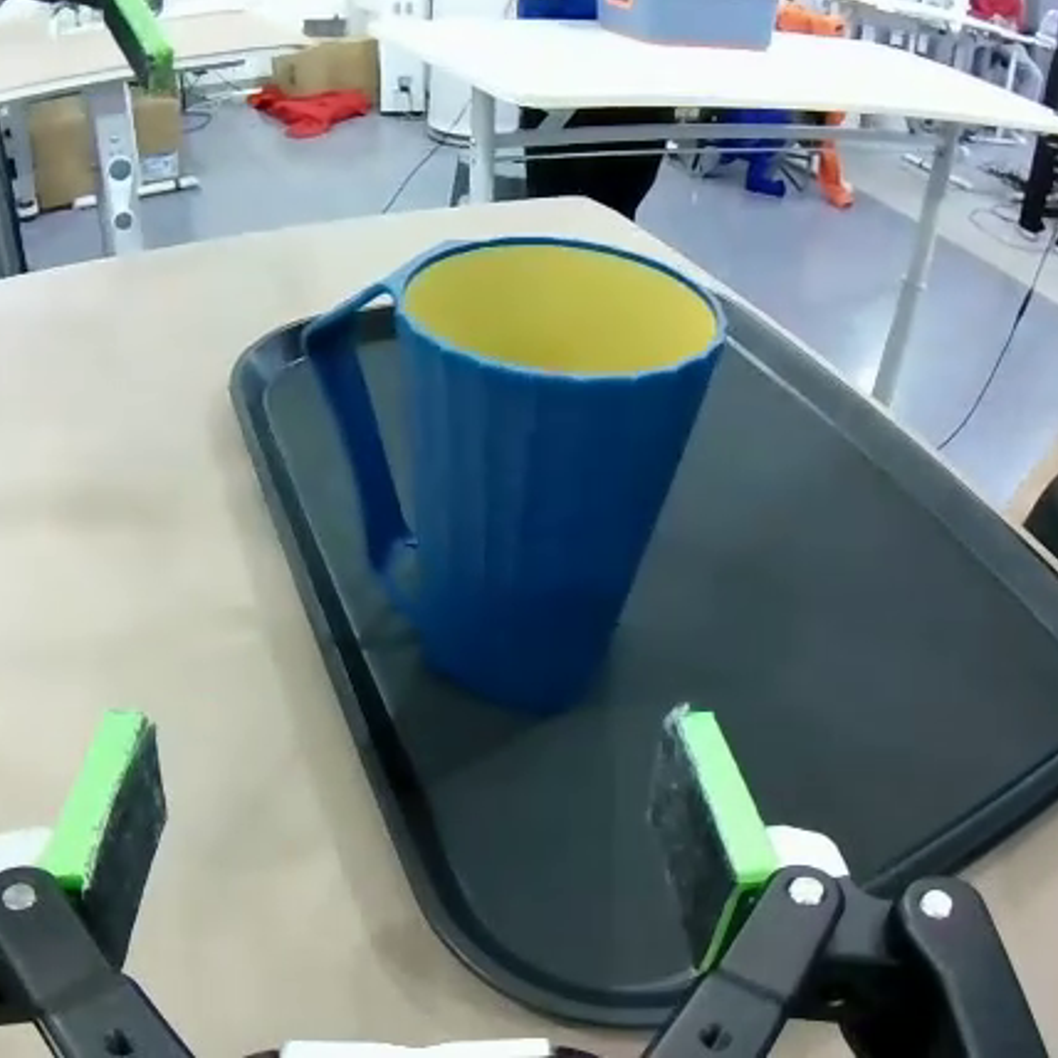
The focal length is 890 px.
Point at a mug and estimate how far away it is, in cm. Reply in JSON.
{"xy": [574, 438], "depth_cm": 19.1}
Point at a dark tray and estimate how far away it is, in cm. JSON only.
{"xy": [908, 681], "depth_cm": 26.0}
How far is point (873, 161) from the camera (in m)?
3.76
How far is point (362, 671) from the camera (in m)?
0.27
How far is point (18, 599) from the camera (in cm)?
29.9
